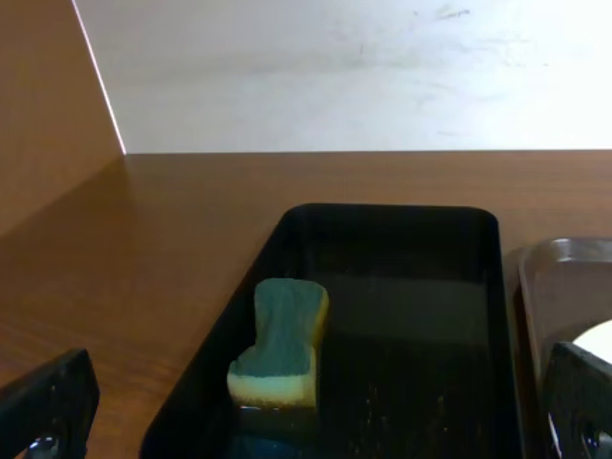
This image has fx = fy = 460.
Give me the fingertip distance to the narrow black tray at pixel <418, 398>.
Answer: 216 millimetres.
Are my fingertips within 400 millimetres of the sponge at pixel <271, 379>?
Answer: Yep.
